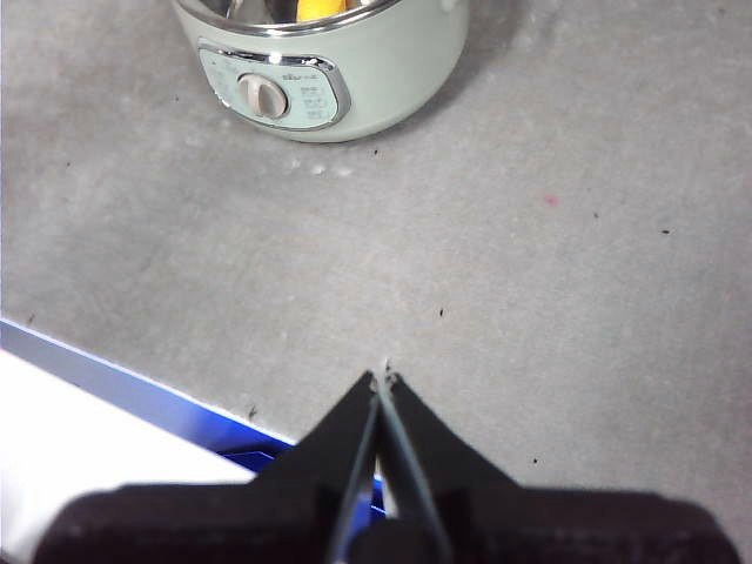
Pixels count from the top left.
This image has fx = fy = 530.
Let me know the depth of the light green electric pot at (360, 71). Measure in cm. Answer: 39.0 centimetres
